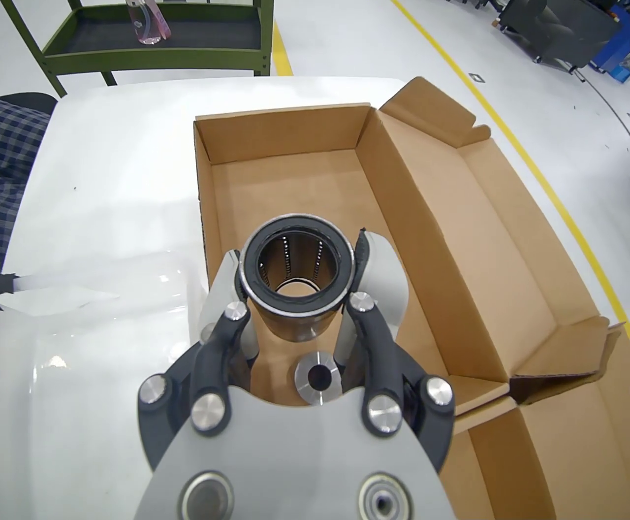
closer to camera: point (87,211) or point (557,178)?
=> point (87,211)
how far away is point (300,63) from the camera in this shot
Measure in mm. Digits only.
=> 1427
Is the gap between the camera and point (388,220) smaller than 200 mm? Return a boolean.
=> false
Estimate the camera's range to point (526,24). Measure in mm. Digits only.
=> 1971
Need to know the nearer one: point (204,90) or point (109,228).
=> point (109,228)
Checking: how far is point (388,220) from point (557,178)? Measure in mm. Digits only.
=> 1760
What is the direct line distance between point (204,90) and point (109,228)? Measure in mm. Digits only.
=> 252
